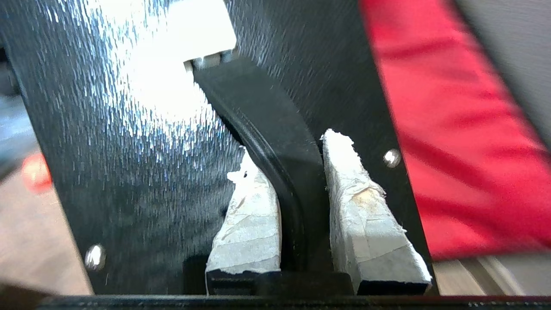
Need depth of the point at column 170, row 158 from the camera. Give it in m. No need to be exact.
0.14 m from the camera.
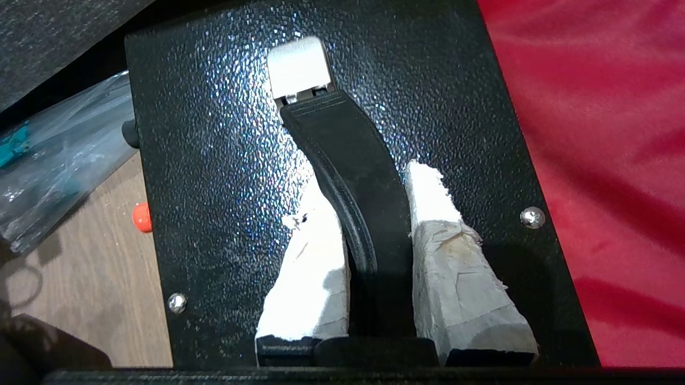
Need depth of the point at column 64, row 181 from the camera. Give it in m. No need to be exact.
0.45 m from the camera.
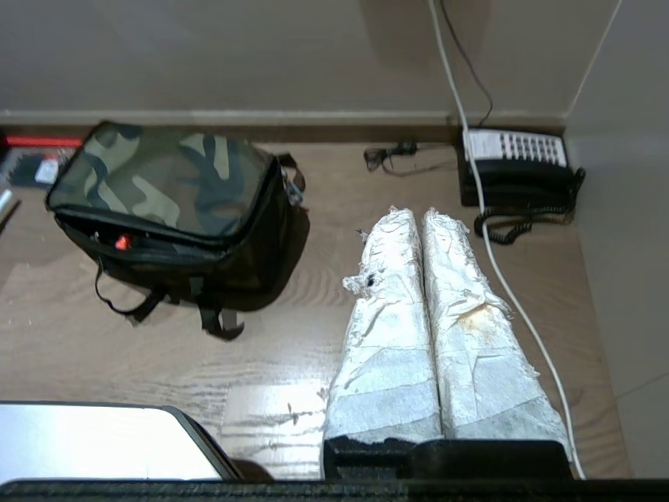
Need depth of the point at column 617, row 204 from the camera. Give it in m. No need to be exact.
0.65 m from the camera.
